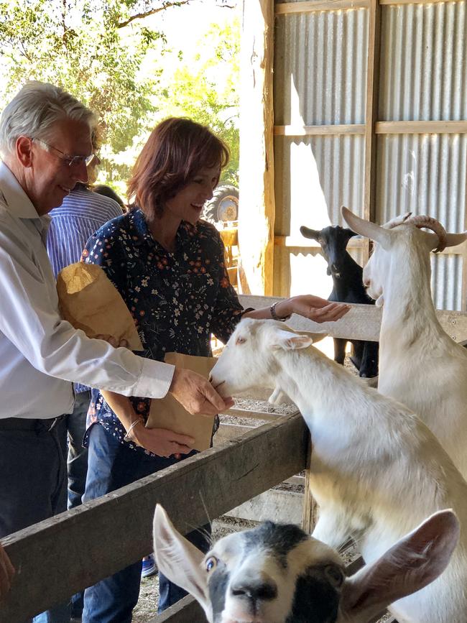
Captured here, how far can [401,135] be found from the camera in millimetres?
8781

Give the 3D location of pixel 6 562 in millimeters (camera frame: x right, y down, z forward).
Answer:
(-401, 443, 1347)

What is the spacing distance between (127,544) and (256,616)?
637mm

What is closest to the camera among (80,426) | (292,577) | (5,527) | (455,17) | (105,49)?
(292,577)

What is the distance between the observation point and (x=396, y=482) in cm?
202

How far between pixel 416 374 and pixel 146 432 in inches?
37.9

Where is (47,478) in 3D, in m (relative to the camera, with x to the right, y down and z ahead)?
(-0.55, 0.50, 2.28)

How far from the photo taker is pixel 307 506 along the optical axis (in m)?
2.80

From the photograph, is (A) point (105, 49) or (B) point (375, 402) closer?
(B) point (375, 402)

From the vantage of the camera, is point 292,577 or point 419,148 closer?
point 292,577

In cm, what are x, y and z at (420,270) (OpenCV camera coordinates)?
(70, -15, 286)

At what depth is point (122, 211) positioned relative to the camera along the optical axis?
3951 mm

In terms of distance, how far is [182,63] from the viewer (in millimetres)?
27859

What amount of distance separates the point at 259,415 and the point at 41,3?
43.8 feet

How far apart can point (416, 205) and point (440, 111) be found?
1.09 m

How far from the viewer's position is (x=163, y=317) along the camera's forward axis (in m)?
2.56

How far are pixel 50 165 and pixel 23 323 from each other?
0.46 meters

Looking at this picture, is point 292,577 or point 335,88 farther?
point 335,88

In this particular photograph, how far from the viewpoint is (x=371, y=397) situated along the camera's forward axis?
86.7 inches

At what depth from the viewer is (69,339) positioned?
1.96m

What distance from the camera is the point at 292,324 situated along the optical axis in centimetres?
523

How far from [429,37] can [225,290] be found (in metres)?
6.77

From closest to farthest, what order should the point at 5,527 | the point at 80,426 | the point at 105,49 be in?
1. the point at 5,527
2. the point at 80,426
3. the point at 105,49
